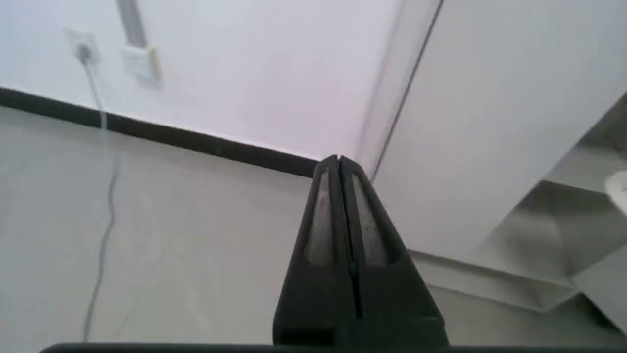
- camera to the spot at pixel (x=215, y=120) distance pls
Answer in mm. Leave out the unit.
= 759
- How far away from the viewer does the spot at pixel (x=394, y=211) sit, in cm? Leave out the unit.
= 52.3
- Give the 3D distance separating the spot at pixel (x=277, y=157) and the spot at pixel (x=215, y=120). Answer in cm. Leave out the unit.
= 17.3
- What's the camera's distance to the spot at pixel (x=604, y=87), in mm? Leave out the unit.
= 323
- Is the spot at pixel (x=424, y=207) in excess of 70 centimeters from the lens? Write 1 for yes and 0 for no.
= 0
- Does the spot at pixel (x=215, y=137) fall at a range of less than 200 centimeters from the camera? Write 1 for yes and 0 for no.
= 1
